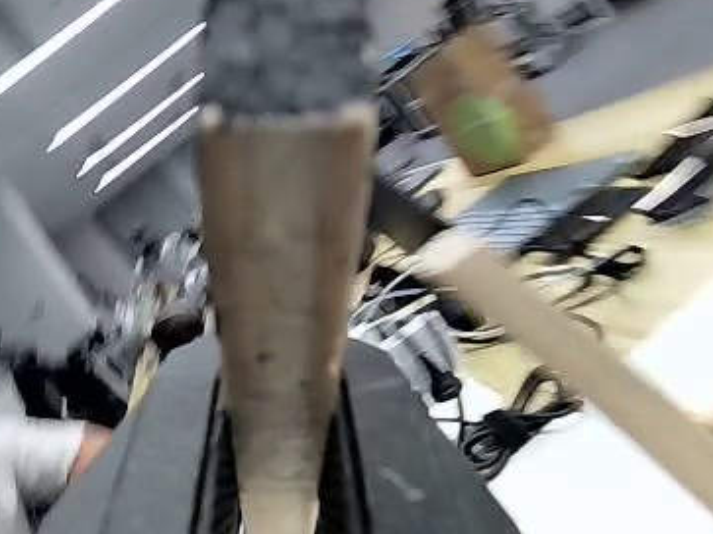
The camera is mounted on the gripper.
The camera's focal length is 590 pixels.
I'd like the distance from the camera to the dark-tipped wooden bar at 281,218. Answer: Roughly 4.8 cm
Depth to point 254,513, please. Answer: Roughly 8.7 cm
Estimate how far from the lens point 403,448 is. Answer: Roughly 6.5 cm
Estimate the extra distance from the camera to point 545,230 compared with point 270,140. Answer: Roughly 83.1 cm
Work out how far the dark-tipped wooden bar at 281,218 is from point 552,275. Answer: Roughly 74.0 cm
